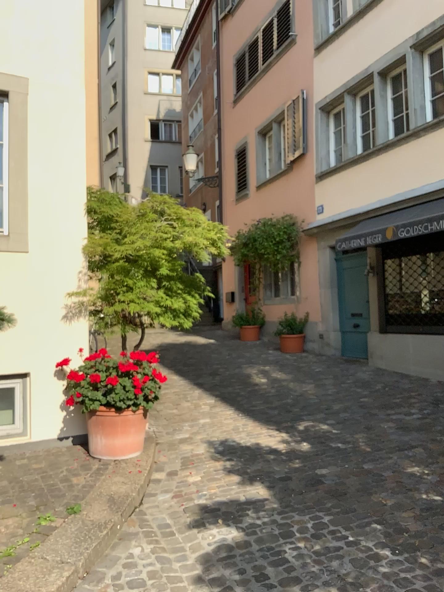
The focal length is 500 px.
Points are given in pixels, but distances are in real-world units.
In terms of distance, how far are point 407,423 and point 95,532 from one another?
338cm

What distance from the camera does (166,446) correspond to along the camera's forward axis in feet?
14.6

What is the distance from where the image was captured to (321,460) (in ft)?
13.1

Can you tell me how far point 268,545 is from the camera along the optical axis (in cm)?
272

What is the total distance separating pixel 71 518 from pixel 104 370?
1348 mm

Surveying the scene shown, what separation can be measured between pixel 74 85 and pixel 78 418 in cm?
300

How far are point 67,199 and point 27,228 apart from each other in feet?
1.45

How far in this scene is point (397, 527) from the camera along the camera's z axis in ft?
9.47

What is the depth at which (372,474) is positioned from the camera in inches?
144

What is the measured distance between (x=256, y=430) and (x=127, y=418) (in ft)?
4.89

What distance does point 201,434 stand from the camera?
15.8 feet

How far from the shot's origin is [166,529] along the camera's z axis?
2941mm

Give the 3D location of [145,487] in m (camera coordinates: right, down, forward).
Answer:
(-0.55, 1.37, 3.51)

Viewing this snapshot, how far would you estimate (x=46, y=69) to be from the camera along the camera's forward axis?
174 inches

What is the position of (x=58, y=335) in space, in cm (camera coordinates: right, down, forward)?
(-145, 36, 437)

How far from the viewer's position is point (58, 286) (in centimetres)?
440

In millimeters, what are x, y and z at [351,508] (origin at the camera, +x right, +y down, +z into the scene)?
(807, 1346, 3119)

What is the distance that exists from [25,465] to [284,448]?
210 cm
